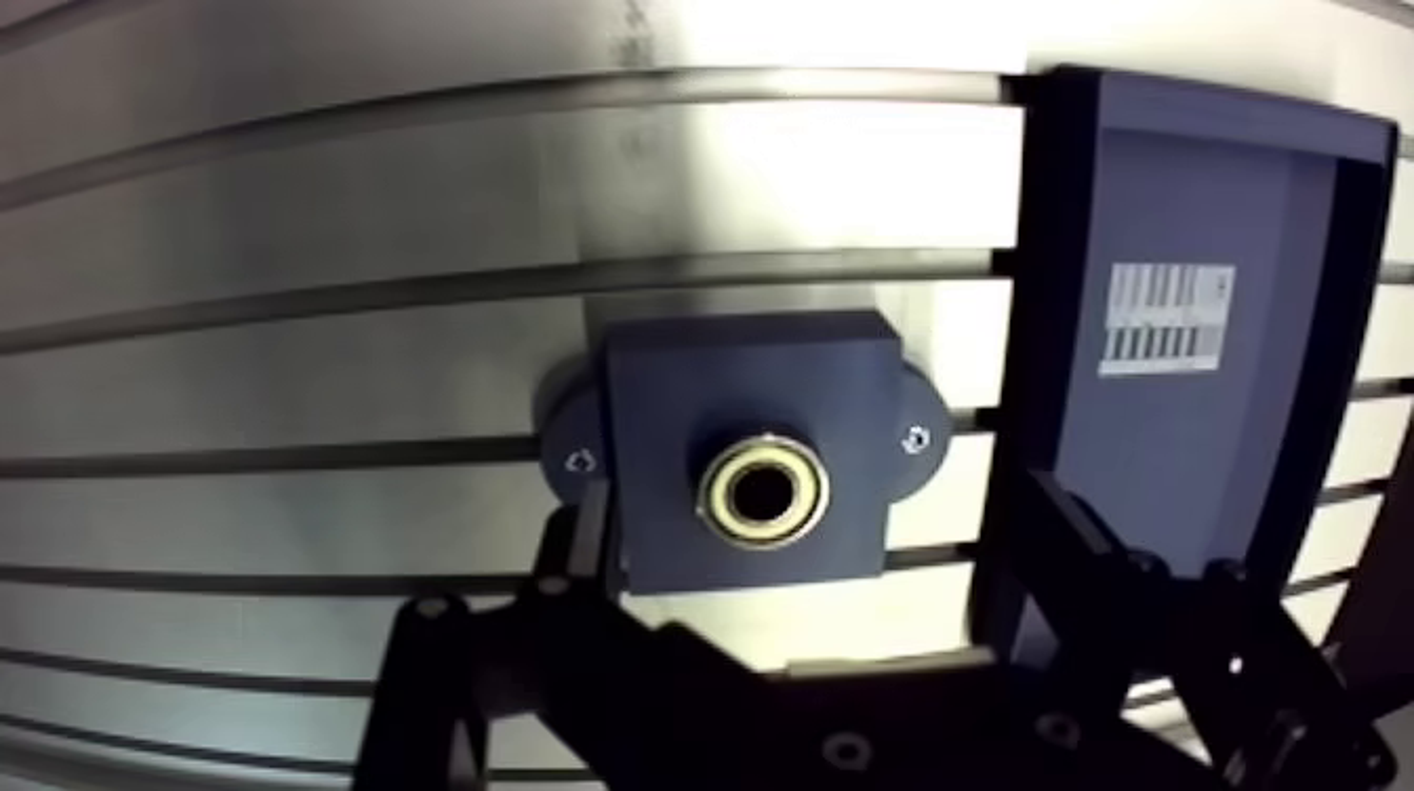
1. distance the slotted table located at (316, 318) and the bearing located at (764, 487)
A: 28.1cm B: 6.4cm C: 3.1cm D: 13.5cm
D: 13.5cm
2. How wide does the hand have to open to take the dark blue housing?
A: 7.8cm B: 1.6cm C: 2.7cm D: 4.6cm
A: 7.8cm
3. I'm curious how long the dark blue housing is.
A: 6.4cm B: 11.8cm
B: 11.8cm
